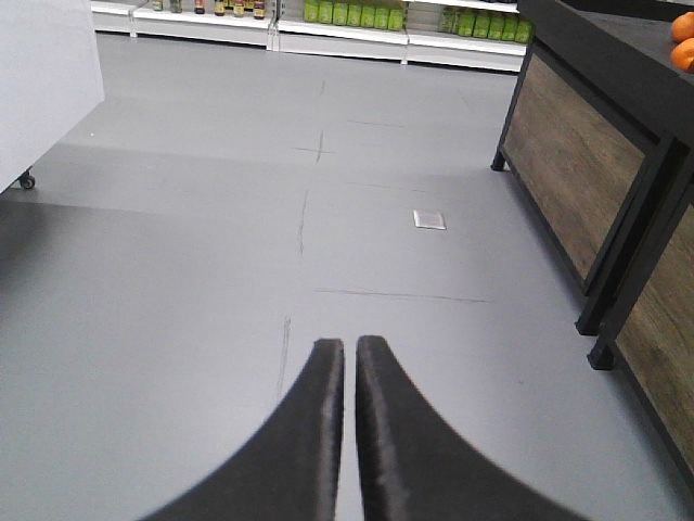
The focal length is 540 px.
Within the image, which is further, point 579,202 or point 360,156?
point 360,156

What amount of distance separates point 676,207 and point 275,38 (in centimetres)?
310.3

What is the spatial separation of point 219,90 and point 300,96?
0.447m

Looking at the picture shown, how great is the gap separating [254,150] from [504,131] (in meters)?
1.106

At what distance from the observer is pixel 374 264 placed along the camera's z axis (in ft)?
5.752

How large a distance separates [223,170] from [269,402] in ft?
3.860

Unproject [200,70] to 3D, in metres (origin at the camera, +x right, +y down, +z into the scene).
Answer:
(-0.869, -1.038, 3.239)

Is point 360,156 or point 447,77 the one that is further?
point 447,77

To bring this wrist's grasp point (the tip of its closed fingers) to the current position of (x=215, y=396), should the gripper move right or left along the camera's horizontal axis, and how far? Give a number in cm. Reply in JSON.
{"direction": "left", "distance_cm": 30.9}

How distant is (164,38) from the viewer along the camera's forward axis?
373.4 cm

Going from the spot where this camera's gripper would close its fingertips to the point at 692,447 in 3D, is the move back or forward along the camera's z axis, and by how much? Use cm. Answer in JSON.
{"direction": "forward", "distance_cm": 93.8}

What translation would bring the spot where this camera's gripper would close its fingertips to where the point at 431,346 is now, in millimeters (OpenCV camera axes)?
(238, 259, 1381)

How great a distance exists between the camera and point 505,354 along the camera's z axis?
4.981 feet

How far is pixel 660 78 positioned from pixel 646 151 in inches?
8.03

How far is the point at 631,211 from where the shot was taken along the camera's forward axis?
1346 mm

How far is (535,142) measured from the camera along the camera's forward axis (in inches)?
79.11

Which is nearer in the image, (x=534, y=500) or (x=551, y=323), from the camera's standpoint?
(x=534, y=500)

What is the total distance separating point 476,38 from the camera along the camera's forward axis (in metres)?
3.905

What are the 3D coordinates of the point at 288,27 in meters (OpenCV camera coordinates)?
(-0.385, -1.474, 3.695)

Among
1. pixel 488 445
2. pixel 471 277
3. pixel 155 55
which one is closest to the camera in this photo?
pixel 488 445

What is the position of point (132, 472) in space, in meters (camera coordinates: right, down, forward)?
(-0.428, 0.463, 1.096)

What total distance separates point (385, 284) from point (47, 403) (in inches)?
37.00

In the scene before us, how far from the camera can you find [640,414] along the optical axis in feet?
4.323

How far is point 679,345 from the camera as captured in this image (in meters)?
1.116

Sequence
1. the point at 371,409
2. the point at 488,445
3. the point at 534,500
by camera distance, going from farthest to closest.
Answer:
the point at 488,445 → the point at 371,409 → the point at 534,500

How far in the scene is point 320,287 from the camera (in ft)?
5.348

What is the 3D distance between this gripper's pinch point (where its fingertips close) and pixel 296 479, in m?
0.054
